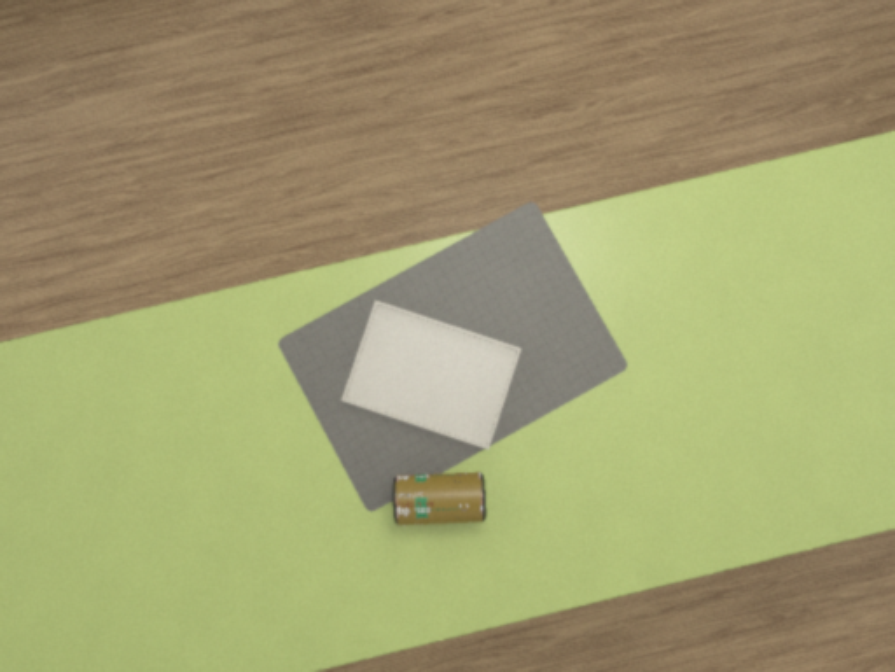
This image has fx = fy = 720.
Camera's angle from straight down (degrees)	4
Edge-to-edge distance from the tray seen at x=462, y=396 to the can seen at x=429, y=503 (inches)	1.3
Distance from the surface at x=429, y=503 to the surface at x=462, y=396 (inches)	6.2
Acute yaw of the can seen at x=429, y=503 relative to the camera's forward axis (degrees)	87
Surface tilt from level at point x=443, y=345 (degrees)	0
